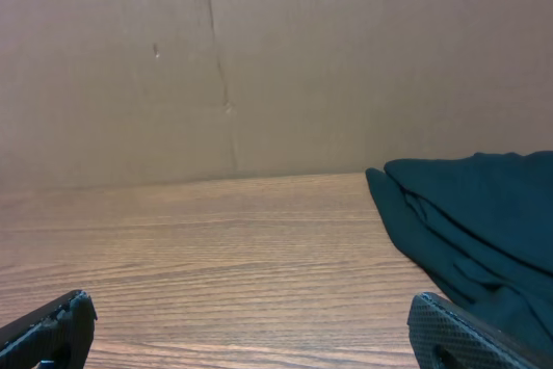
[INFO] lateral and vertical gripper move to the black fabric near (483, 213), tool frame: right by 0.284 m, down by 0.131 m
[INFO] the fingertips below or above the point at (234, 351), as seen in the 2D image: above
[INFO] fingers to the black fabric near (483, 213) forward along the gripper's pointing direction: 0.290 m
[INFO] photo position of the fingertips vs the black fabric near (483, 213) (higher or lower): lower
